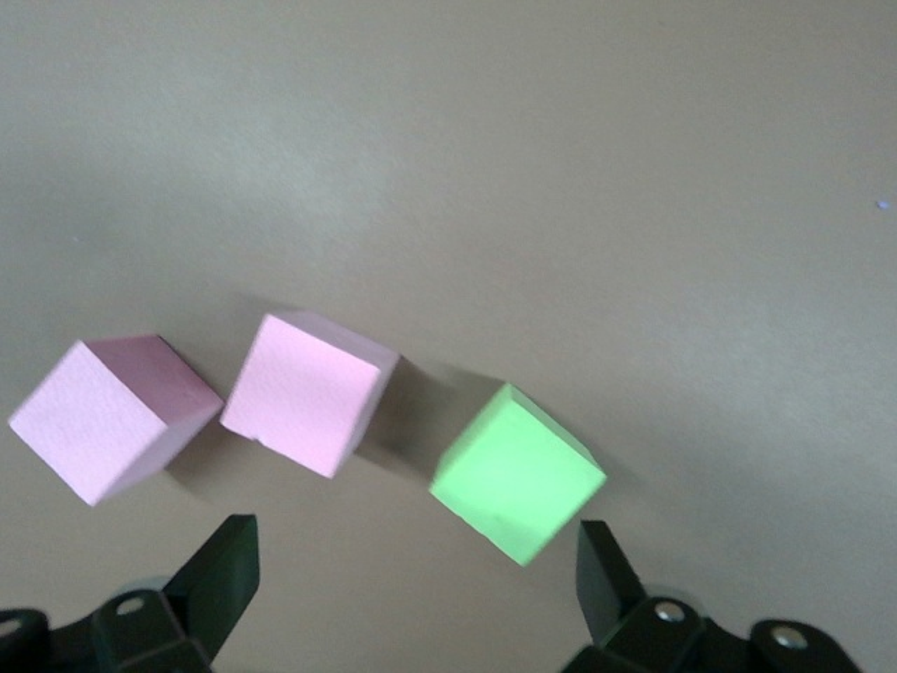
Query: What forward distance along the gripper's axis separates the fingertips from the green block at x=516, y=473?
(A) 9.3 cm
(B) 6.2 cm
Result: (A)
Query: How far to the side of the end effector does the green block at x=516, y=473 lie?
(A) right: 4.0 cm
(B) left: 4.0 cm
Result: (A)
